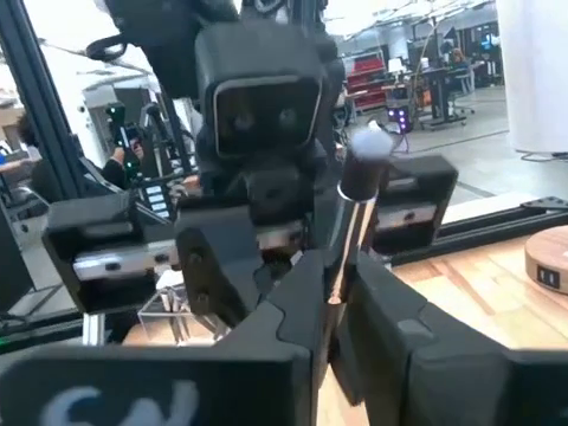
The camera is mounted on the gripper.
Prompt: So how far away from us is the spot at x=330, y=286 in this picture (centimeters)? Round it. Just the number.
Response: 10

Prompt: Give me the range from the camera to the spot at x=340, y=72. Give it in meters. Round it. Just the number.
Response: 0.15

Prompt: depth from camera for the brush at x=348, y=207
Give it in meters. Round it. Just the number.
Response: 0.08

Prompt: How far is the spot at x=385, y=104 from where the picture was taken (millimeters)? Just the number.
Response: 4631

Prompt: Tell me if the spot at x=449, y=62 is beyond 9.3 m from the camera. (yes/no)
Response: no

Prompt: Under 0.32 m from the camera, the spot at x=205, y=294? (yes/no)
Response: yes

